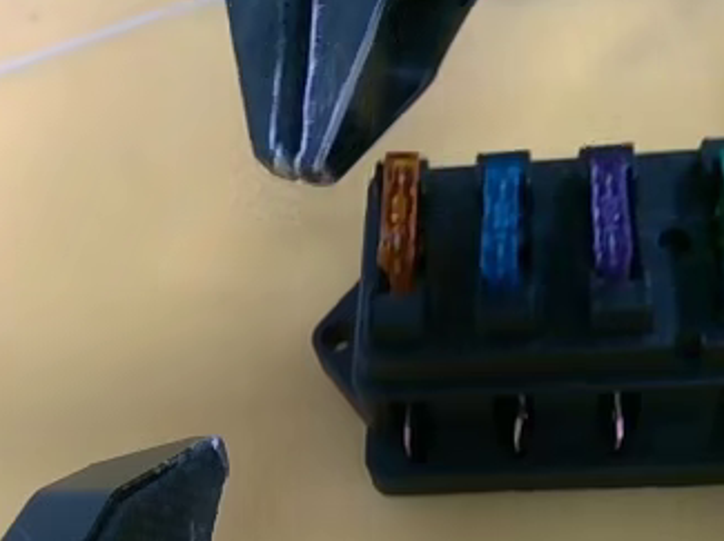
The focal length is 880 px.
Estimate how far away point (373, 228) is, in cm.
12.6
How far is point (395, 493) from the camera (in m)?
0.134
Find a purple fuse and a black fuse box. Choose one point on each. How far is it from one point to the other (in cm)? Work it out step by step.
Purple fuse: at (609, 163), depth ≈ 12.1 cm
Black fuse box: at (693, 370), depth ≈ 11.7 cm
Gap in the image plane ≈ 3.0 cm
Depth gap = 12.1 − 11.7 = 0.4 cm
Total distance = √(gap in the image plane² + depth gap²) = √(3.0² + 0.4²) = 3.0 cm
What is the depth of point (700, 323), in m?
0.115
